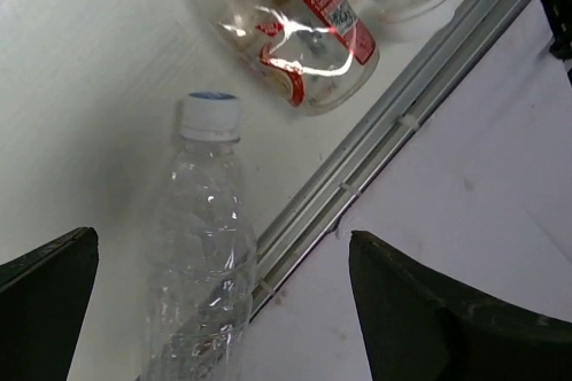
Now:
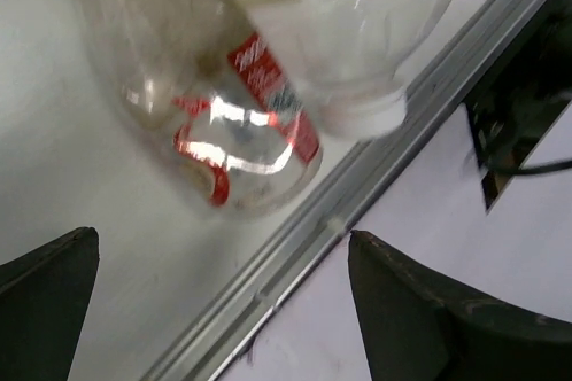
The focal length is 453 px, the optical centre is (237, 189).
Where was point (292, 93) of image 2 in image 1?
[347, 9]
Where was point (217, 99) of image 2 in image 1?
[289, 21]
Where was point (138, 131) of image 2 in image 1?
[234, 55]
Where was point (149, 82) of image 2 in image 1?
[238, 14]
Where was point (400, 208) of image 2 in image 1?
[473, 103]
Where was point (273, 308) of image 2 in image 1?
[356, 193]
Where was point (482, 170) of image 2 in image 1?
[567, 61]
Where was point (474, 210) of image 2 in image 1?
[561, 102]
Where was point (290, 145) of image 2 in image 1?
[350, 51]
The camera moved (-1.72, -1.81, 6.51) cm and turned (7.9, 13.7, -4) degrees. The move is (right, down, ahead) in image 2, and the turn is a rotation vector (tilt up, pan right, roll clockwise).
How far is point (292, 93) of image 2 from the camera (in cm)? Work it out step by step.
Same point in image 1: (347, 9)
Lens distortion: small
Corrected for the turn = (347, 9) rotated by (-7.9, -13.7, 4) degrees = (244, 86)
Disparity in x = 244 - 292 = -48 px
Pixels from centre = 244 - 237 = 7 px
Depth = (focal length · move right - pixels from centre · move ahead) / disparity = (453 · (-1.72) - 7 · 6.51) / (-48) = (-779.16 - 45.57) / (-48) = -824.73 / (-48) = 17.2 cm
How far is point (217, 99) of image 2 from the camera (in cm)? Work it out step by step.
Same point in image 1: (289, 21)
Lens distortion: small
Corrected for the turn = (289, 21) rotated by (-7.9, -13.7, 4) degrees = (189, 89)
Disparity in x = 189 - 217 = -28 px
Pixels from centre = 189 - 237 = -48 px
Depth = (focal length · move right - pixels from centre · move ahead) / disparity = (453 · (-1.72) - (-48) · 6.51) / (-28) = (-779.16 - (-312.48)) / (-28) = -466.68 / (-28) = 16.7 cm
